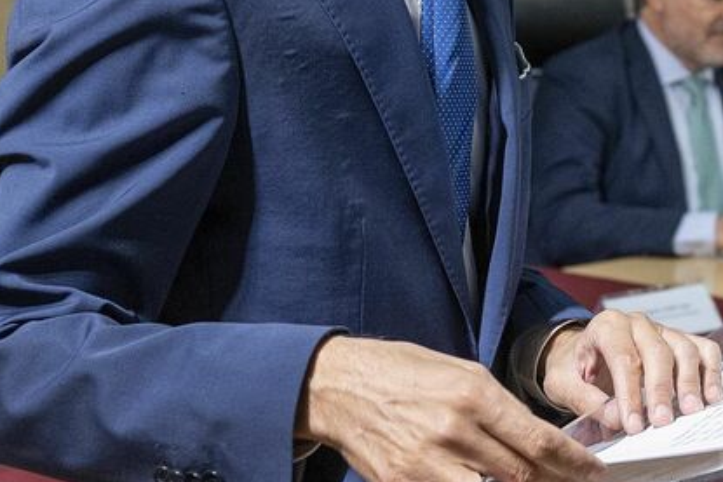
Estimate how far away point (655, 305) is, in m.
2.855
